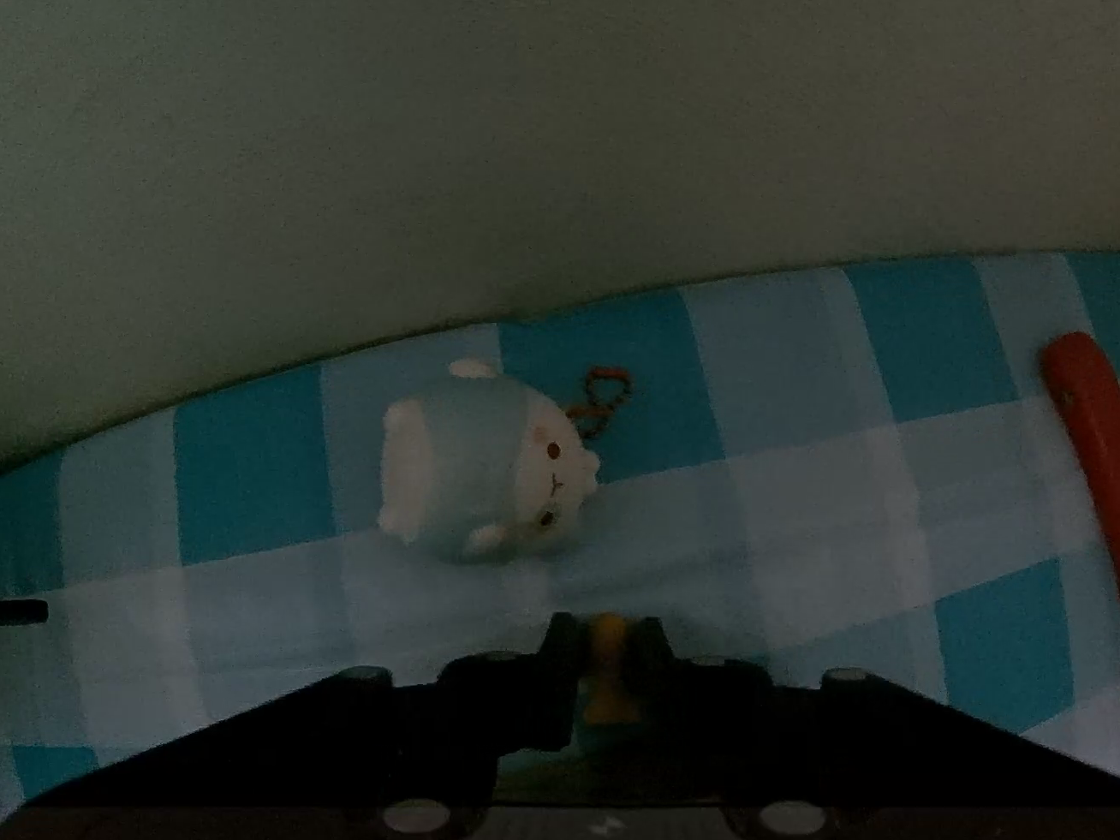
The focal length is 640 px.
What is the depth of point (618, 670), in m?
0.149
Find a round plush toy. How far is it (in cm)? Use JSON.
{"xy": [488, 473], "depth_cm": 12.6}
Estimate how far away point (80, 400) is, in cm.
14.3
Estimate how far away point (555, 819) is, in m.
0.061
